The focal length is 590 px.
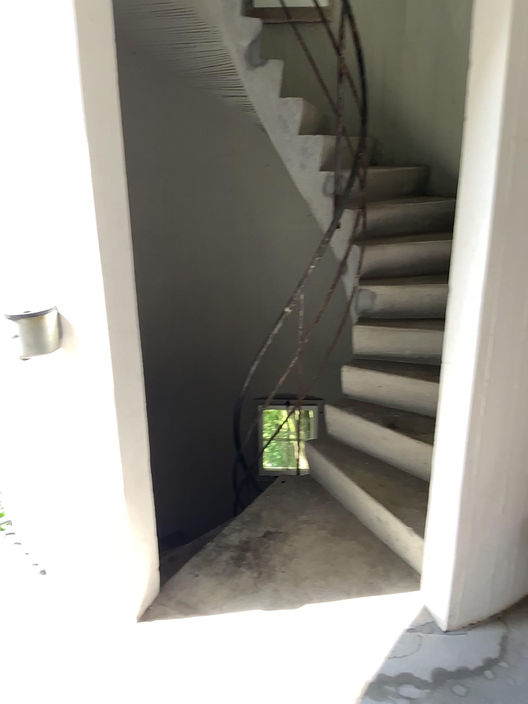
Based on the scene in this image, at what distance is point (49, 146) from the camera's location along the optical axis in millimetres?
1659

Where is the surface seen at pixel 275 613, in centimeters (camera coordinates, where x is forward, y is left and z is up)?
(213, -4, -98)

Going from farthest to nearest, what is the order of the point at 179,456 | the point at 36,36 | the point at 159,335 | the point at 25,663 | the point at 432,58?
1. the point at 179,456
2. the point at 159,335
3. the point at 432,58
4. the point at 25,663
5. the point at 36,36

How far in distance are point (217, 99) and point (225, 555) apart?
2.76 meters

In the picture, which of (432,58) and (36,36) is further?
(432,58)

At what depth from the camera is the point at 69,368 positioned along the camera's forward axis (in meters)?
1.89

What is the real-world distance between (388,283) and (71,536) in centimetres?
201

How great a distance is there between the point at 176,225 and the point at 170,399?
1.29m

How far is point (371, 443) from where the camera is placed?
9.23 ft

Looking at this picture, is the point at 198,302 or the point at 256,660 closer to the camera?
the point at 256,660

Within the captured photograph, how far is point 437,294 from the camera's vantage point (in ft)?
10.2

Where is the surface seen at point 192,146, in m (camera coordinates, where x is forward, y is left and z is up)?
(4.02, 0.48, 1.36)

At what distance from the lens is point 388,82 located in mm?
3898

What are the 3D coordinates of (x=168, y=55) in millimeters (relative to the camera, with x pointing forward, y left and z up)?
(3594, 584, 1774)

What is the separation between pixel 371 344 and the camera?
10.0 ft

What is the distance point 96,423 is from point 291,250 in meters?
2.86

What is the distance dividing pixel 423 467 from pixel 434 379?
0.45 m

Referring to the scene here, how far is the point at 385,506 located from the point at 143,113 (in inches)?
111

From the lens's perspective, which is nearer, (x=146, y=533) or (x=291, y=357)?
(x=146, y=533)

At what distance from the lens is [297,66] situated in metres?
4.01

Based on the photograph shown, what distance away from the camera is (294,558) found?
242cm

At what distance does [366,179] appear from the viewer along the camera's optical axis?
3.58 metres

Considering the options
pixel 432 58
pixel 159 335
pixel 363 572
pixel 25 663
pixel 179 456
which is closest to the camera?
pixel 25 663
